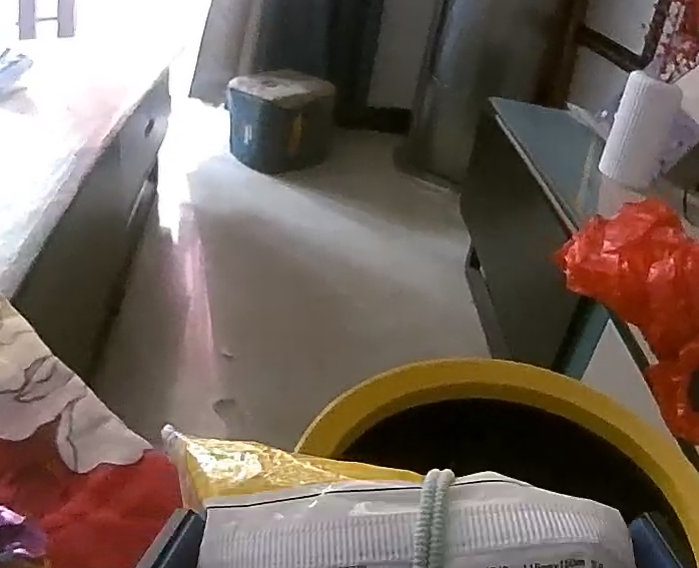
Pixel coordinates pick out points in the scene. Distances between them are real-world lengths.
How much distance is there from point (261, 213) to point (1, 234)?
38.89 inches

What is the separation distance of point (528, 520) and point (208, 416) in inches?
39.29

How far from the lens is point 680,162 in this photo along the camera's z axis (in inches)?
39.67

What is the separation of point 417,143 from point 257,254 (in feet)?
2.362

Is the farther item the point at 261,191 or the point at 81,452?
the point at 261,191

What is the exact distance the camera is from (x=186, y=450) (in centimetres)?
12.7

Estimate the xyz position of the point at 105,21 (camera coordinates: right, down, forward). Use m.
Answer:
(-1.039, -1.119, 2.286)

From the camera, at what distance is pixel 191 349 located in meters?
1.163

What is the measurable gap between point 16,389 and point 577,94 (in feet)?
5.869

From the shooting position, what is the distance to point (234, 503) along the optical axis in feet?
0.339

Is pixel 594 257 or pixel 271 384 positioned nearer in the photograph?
pixel 594 257

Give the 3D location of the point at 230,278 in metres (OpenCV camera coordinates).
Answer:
(-0.265, -0.014, 1.360)

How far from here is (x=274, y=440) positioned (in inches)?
39.63

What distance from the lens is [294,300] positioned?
1329mm

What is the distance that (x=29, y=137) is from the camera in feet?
2.898

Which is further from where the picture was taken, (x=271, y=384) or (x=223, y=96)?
(x=223, y=96)

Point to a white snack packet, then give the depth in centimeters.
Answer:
[404,555], 8.8 centimeters

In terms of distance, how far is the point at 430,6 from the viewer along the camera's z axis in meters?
1.902
